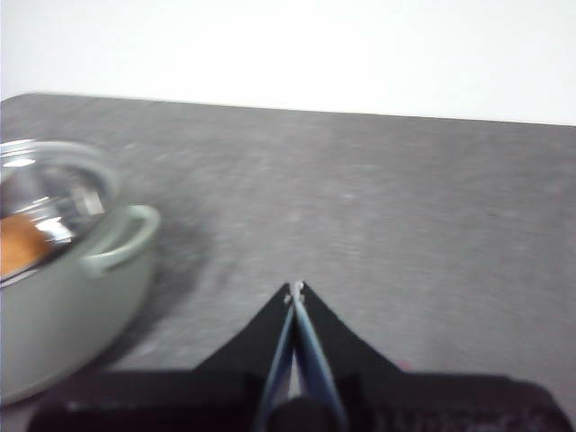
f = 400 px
est. distance pixel (181, 122) to pixel (55, 256) (mm) ... 532
camera range to the potato at (20, 246) (mm) ... 367
the pot at (63, 288) camera distance (mm) ... 313
pixel (55, 256) depth (mm) ... 303
est. distance the potato at (20, 246) to the pot at (63, 288) (mm) ... 93
direct distance pixel (499, 67)–pixel (283, 234) (mm) ... 476
closest between pixel (173, 102) and pixel (283, 234) ... pixel (283, 234)
farthest of pixel (499, 67) and pixel (196, 354) ... pixel (499, 67)
